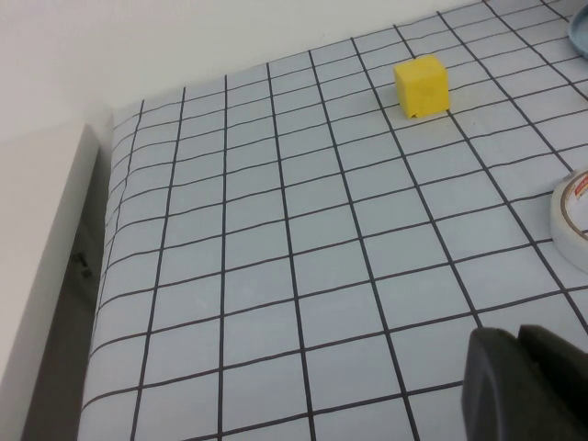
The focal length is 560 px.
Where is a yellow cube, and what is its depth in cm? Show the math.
Location: (422, 87)
Edges: (416, 58), (430, 115)
Apparent size = sqrt((430 - 416)**2 + (115 - 58)**2) = 59 px
Physical size ~ 4.9 cm
Depth = focal length * physical size / apparent size = 560 * 4.9 / 59 = 46.5 cm
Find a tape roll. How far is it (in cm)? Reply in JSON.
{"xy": [574, 216], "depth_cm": 33.9}
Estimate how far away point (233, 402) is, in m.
0.30
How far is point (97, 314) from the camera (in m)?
0.38
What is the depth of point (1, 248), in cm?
47.6
